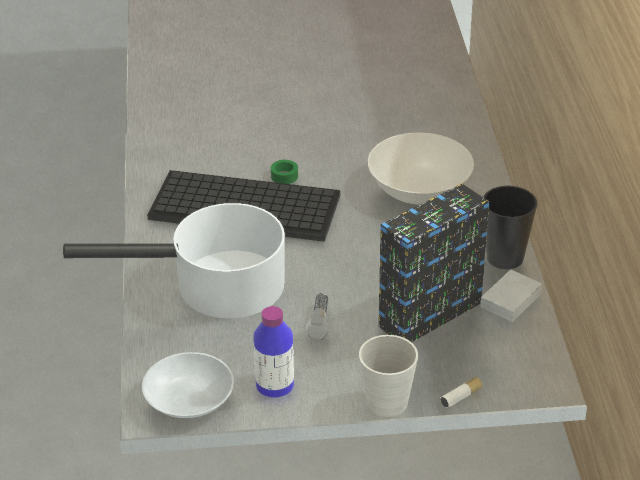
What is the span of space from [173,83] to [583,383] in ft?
3.145

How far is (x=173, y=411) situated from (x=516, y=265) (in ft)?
2.007

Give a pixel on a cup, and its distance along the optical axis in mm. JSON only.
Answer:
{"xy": [509, 225], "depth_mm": 2263}

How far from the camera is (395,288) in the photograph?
7.025 ft

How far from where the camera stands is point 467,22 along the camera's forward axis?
422.9 centimetres

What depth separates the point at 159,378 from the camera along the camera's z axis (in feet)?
6.956

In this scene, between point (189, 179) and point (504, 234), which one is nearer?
point (504, 234)

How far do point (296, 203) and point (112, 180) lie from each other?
1.275 meters

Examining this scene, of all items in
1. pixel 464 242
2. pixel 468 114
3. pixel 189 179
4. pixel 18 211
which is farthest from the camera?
pixel 18 211

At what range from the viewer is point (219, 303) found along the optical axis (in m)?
2.226

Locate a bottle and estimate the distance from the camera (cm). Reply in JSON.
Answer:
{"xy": [273, 354], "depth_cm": 205.6}

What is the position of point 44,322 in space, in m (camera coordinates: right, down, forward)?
(-0.603, 0.181, 3.214)

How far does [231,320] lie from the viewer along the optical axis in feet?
7.349

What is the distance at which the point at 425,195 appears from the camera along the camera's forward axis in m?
2.402

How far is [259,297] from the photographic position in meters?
2.235

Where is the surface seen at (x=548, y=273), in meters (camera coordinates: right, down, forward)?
(0.467, 0.068, 3.000)

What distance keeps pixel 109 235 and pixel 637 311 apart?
1487 millimetres

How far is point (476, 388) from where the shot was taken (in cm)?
210.2

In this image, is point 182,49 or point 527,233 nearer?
point 527,233
